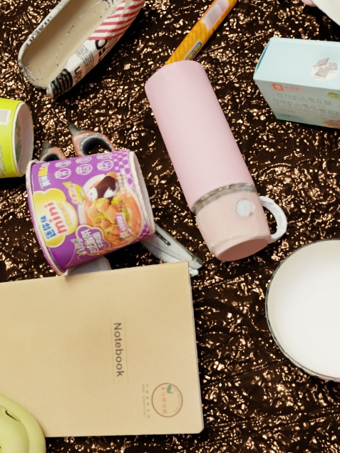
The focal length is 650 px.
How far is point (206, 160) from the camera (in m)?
0.60
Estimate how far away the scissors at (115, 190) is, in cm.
66.8
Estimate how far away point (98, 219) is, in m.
0.56
